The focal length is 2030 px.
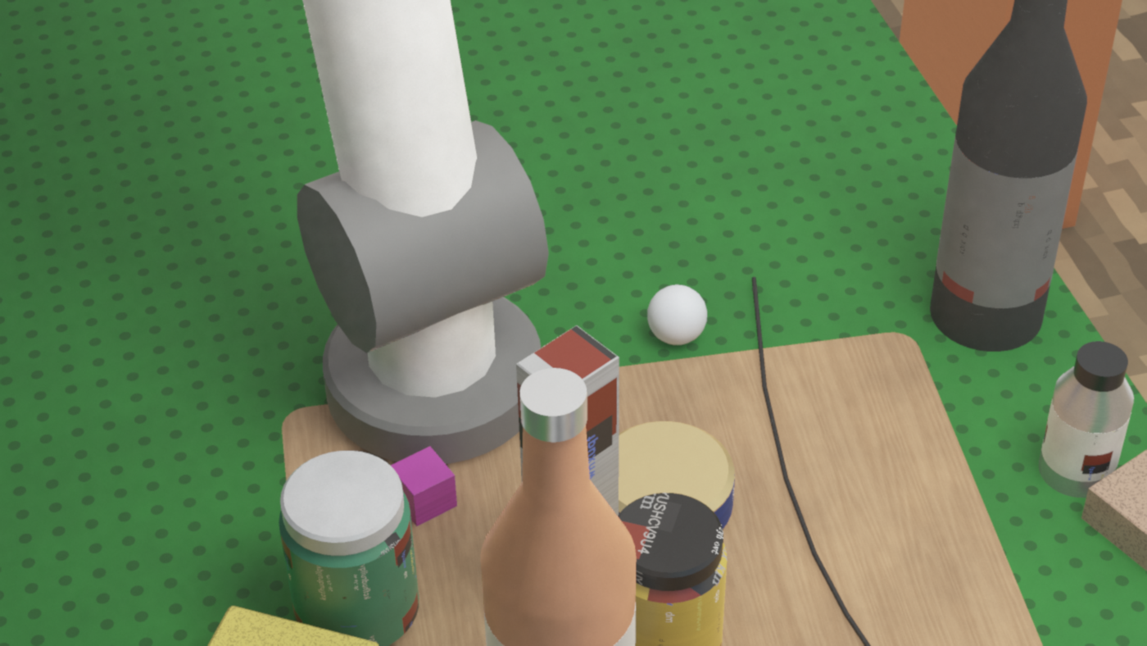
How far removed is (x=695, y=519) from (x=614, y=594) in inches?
5.08

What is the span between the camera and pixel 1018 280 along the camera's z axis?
51.53 inches

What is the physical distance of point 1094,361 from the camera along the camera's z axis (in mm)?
1207

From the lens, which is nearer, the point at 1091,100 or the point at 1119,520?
the point at 1119,520

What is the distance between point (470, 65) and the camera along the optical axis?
159.0 cm

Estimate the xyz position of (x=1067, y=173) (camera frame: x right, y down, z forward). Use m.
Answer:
(0.308, -0.093, 1.264)

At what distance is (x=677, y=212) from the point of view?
145.9cm

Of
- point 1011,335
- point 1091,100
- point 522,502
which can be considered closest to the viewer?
point 522,502

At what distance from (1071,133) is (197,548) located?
59.0 cm

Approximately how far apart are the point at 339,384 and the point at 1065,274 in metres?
1.488

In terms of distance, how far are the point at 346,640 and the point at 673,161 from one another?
51.1cm

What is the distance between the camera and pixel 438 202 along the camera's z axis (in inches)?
46.76

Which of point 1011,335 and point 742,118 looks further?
point 742,118

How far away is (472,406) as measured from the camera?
4.180ft

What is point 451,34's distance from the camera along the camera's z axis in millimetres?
1160

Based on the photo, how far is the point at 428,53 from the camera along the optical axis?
1.142 meters

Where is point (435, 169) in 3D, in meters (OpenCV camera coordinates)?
(-0.080, -0.089, 1.176)
